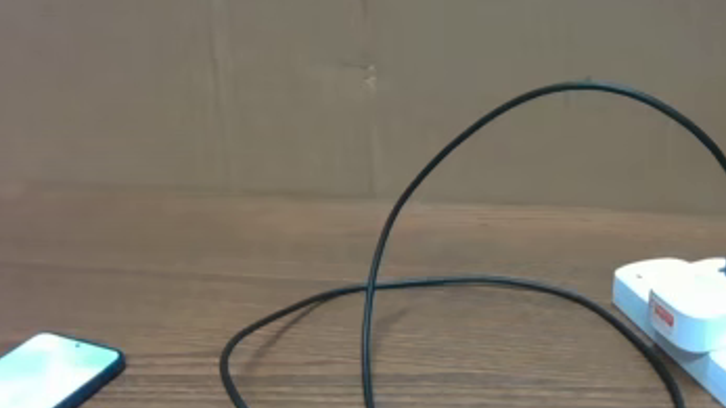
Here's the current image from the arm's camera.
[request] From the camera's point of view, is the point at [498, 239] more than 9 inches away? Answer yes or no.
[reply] Yes.
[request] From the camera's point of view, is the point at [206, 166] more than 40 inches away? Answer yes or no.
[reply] No.
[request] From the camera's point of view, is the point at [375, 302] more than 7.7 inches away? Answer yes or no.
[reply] Yes.
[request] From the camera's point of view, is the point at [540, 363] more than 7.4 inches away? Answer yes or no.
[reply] Yes.
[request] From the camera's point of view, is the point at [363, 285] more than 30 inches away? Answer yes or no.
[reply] No.
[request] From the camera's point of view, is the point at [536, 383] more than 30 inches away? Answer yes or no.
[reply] No.
